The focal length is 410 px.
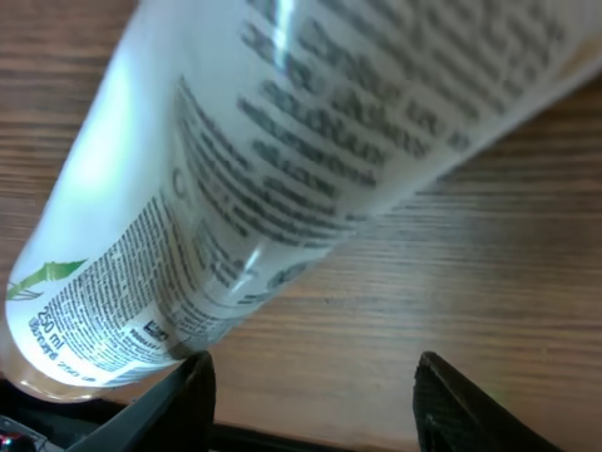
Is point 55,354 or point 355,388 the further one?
point 355,388

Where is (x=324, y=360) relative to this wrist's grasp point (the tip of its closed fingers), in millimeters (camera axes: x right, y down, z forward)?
(9, 31, 101)

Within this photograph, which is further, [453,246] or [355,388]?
[355,388]

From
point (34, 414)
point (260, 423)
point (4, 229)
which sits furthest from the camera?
point (34, 414)

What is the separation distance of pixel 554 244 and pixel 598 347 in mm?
59

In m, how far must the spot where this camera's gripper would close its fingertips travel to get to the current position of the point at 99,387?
0.056

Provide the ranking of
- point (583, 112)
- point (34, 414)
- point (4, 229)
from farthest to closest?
point (34, 414) → point (4, 229) → point (583, 112)

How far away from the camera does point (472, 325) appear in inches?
5.71

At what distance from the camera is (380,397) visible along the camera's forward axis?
21.4 centimetres

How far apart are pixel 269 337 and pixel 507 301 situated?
105 millimetres

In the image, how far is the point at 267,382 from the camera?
23.6 cm

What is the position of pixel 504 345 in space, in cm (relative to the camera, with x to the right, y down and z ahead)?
(7.7, 4.5, 15.0)

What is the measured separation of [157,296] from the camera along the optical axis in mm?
81

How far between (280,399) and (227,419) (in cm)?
8.8

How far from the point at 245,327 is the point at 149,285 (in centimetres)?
11.3

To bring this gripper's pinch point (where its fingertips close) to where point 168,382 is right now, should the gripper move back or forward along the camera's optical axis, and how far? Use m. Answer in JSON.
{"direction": "back", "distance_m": 0.018}

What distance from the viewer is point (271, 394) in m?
0.249

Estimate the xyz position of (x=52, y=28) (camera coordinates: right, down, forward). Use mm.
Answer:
(-58, -46, 95)

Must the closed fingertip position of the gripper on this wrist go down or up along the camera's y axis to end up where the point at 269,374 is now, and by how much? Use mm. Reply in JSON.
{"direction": "down", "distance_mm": 48}

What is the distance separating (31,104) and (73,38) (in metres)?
0.031

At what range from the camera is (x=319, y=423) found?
0.270 meters

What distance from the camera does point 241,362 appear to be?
0.728 feet

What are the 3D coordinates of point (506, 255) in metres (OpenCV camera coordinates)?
(0.059, 0.008, 0.114)

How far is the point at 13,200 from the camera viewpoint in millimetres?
154

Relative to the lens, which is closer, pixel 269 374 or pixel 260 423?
pixel 269 374

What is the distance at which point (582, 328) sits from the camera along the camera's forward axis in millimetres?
131

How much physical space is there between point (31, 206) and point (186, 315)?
10.8cm
